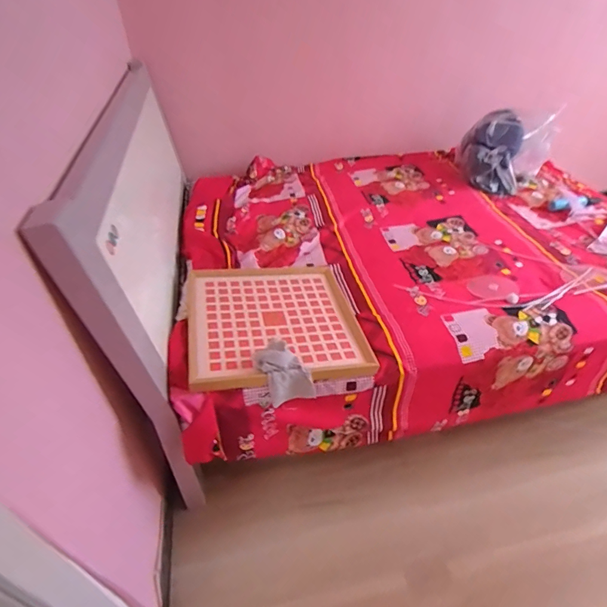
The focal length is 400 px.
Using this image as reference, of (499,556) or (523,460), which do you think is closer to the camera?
(499,556)

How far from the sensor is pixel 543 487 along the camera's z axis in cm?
138.9

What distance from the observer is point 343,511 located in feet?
4.39

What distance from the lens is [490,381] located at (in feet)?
4.00

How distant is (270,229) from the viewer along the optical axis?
1620 millimetres

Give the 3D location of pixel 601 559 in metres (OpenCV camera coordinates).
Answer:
(0.919, 0.789, 1.235)

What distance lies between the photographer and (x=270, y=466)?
4.704 ft

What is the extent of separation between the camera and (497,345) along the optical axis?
1.16 metres

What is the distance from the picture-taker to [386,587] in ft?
3.85

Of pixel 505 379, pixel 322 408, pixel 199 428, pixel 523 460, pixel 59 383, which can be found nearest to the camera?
pixel 59 383

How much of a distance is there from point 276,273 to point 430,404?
2.152 ft

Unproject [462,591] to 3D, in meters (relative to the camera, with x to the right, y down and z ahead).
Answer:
(0.454, 0.824, 1.148)

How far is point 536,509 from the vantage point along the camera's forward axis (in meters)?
1.32

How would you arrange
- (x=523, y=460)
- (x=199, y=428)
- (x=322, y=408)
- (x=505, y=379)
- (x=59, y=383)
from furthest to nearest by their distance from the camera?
(x=523, y=460), (x=505, y=379), (x=322, y=408), (x=199, y=428), (x=59, y=383)

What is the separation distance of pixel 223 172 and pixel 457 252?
4.673ft

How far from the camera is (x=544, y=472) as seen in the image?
1.44m

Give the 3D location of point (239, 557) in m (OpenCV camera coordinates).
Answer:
(-0.203, 0.802, 1.267)

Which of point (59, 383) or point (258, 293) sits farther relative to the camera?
point (258, 293)

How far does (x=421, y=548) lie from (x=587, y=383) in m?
0.79

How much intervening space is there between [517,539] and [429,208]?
1293 mm

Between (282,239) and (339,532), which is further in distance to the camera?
(282,239)

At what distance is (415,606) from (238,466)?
674 millimetres

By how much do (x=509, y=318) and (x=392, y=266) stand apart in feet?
1.40
